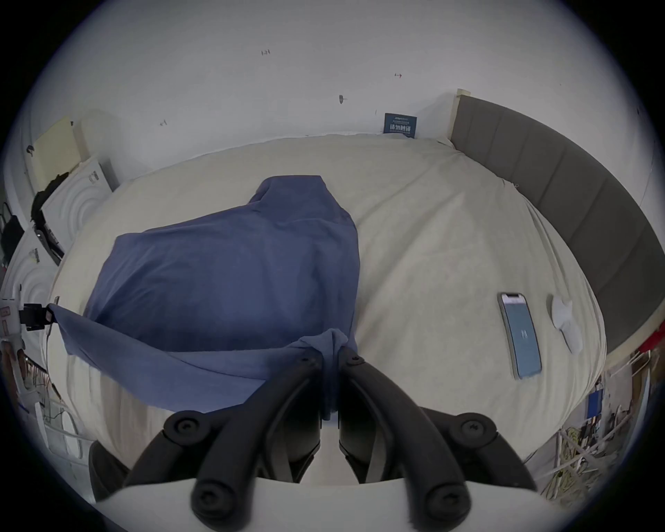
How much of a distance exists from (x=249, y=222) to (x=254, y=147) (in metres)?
0.57

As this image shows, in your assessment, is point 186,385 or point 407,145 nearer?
point 186,385

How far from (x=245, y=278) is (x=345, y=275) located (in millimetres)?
141

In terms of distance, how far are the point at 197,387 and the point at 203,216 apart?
14.29 inches

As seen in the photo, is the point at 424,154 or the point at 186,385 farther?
the point at 424,154

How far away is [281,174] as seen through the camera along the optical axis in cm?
47.8

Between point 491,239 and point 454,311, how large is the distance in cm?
21.7

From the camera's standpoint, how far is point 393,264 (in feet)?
0.94

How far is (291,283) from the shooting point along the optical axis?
25.9cm

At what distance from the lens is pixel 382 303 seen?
0.822 ft

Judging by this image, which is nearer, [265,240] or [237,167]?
[265,240]

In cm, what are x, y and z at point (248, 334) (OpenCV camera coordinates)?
(-10.2, 8.3, 21.6)

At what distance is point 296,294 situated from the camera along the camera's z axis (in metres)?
0.25

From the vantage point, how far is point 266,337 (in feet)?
0.71

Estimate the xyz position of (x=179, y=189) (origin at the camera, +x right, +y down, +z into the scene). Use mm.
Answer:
(-502, -254, 487)

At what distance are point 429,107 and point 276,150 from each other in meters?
0.82

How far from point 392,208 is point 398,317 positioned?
0.23 metres

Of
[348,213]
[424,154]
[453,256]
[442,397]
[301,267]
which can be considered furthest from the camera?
[424,154]

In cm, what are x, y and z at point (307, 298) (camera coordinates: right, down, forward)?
(-3.1, 4.1, 24.5)

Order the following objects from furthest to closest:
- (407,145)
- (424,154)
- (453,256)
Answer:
1. (407,145)
2. (424,154)
3. (453,256)

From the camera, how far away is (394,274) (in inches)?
10.89

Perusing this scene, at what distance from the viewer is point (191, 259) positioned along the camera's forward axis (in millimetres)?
286

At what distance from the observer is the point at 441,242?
316 millimetres
